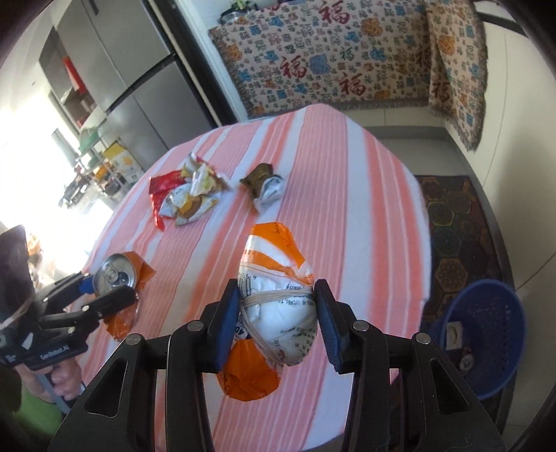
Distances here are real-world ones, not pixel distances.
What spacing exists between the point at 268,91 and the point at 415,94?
69.6 centimetres

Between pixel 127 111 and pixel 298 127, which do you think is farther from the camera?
pixel 127 111

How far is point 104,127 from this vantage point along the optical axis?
1.327 meters

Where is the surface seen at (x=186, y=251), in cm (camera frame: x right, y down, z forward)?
(-12.1, 2.9, 27.5)

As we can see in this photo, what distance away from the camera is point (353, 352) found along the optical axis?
6.4 cm

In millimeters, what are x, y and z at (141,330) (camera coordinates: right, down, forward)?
(-174, 131, 218)

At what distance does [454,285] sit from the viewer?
48.1cm

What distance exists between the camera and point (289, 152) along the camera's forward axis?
328mm

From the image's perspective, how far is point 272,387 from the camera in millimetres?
84

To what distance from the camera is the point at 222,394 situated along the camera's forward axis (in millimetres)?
149

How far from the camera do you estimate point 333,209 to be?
0.754 ft

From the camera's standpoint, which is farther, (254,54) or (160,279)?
(254,54)

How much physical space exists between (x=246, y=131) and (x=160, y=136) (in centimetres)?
106.9

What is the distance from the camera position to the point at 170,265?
270 millimetres

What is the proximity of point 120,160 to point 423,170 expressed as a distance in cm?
214.5

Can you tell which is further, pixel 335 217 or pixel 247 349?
pixel 335 217

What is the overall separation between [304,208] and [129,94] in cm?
138.6

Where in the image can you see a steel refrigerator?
(138, 70)
